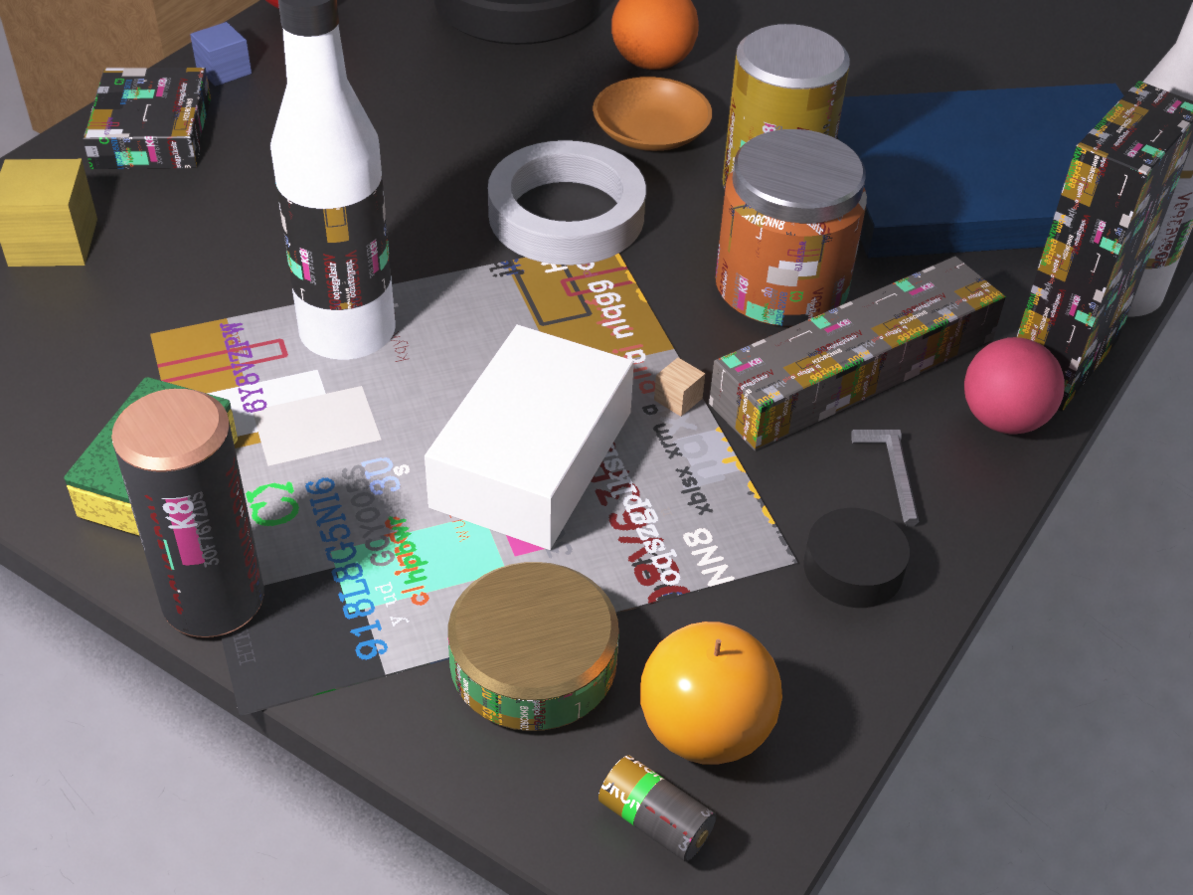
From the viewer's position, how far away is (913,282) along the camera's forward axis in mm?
932

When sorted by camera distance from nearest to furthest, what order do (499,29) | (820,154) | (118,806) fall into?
(820,154)
(499,29)
(118,806)

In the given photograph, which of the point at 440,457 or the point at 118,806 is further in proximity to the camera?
the point at 118,806

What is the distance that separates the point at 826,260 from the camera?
915mm

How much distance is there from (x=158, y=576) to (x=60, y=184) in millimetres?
339

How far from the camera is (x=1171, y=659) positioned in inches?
63.88

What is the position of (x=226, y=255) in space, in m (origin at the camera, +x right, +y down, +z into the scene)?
(-0.244, -0.127, 0.990)

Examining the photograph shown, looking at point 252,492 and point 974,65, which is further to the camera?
point 974,65

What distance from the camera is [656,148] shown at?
1.063m

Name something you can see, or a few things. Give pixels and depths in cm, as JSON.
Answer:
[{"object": "cube", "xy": [679, 387], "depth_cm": 88.3}]

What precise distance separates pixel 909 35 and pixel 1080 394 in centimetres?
41.3

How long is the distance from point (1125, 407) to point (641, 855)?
54.28 inches

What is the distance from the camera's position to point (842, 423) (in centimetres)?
89.8

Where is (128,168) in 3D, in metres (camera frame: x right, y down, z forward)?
(-0.327, -0.195, 1.050)

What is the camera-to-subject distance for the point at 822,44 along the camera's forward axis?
98.5 centimetres

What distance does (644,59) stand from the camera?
1.131m

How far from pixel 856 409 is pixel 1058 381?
0.387ft

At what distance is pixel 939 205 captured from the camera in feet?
3.297
